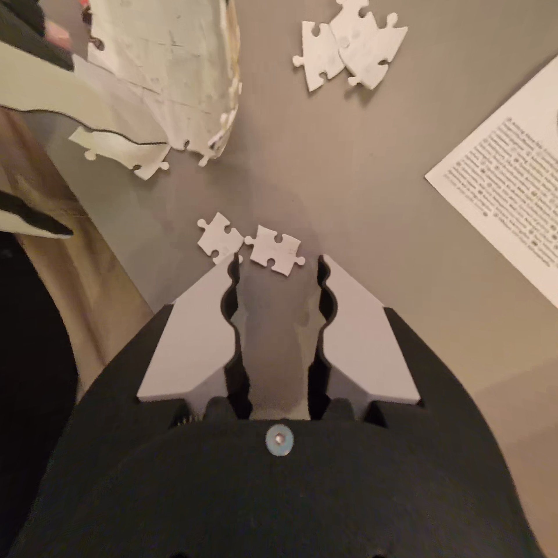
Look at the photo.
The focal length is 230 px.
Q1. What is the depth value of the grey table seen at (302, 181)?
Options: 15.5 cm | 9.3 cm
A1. 15.5 cm

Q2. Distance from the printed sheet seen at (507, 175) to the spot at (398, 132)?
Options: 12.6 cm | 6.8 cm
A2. 6.8 cm

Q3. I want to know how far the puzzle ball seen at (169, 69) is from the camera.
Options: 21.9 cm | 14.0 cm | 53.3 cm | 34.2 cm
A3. 14.0 cm

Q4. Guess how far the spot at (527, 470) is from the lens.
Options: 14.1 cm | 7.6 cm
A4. 14.1 cm

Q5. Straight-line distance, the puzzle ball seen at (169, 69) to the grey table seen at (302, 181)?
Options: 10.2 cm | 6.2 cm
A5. 10.2 cm

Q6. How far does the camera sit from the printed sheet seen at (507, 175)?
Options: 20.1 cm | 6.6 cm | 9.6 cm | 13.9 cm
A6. 13.9 cm

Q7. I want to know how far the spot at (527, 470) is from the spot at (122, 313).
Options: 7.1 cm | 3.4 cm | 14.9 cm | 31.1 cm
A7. 31.1 cm

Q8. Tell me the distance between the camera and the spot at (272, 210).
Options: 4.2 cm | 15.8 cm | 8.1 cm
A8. 15.8 cm

